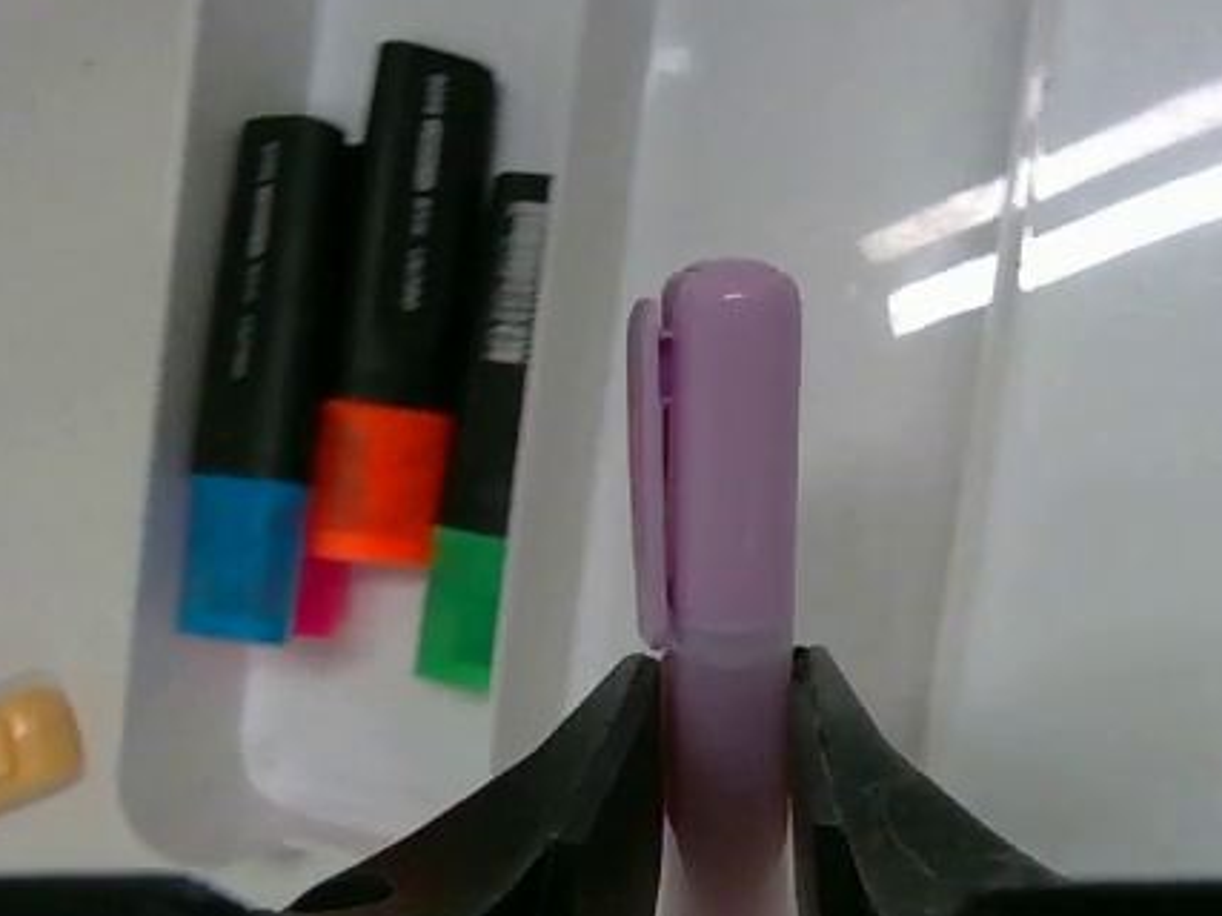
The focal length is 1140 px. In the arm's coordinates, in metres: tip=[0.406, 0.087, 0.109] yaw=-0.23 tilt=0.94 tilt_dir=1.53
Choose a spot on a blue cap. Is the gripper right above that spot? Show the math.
Blue cap: at (244, 536)
Where the gripper would land: (842, 644)
Offset right in the image ~ -0.111 m
Offset up in the image ~ 0.022 m
Image right, in the arm's axes = (cos(yaw), sin(yaw)) = (cos(-0.23), sin(-0.23)) = (0.974, -0.228)
Image up, in the arm's axes = (-sin(yaw), cos(yaw)) = (0.228, 0.974)
Move = offset right * image right + offset up * image up = -0.111 * (0.974, -0.228) + 0.022 * (0.228, 0.974) = (-0.103, 0.047) m
Goal = tip + move = (0.406, 0.087) + (-0.103, 0.047) = (0.303, 0.134) m
Distance to move = sqrt((-0.103)**2 + 0.047**2) = 0.113 m
Lined up (within 0.02 m)? 0.113 >= 0.02, so no
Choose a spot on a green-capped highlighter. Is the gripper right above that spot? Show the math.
Green-capped highlighter: at (456, 651)
Where the gripper would land: (842, 644)
Offset right in the image ~ -0.077 m
Offset up in the image ~ -0.002 m
Image right, in the arm's axes = (cos(yaw), sin(yaw)) = (cos(-0.23), sin(-0.23)) = (0.974, -0.228)
Image up, in the arm's axes = (-sin(yaw), cos(yaw)) = (0.228, 0.974)
Move = offset right * image right + offset up * image up = -0.077 * (0.974, -0.228) + (-0.002) * (0.228, 0.974) = (-0.075, 0.016) m
Goal = tip + move = (0.406, 0.087) + (-0.075, 0.016) = (0.331, 0.103) m
Distance to move = sqrt((-0.075)**2 + 0.016**2) = 0.077 m
Lined up (within 0.02 m)? 0.077 >= 0.02, so no
